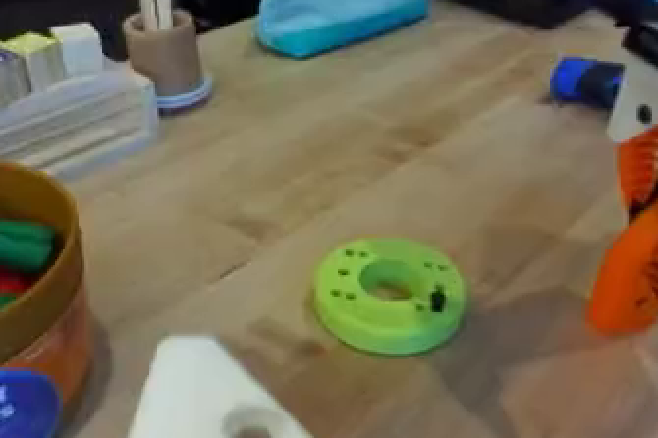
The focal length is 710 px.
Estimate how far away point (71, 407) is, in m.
0.359
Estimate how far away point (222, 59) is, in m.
0.708
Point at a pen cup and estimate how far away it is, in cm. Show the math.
Pixel: (164, 57)
Edges: (131, 60), (196, 47)
Span in pixels = √((196 - 131)² + (60 - 47)²) = 66 px
True span ≈ 5.5 cm
Distance from the camera = focal length · true span / span in pixels = 710 · 5.5 / 66 = 59.2 cm
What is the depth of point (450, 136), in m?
0.600
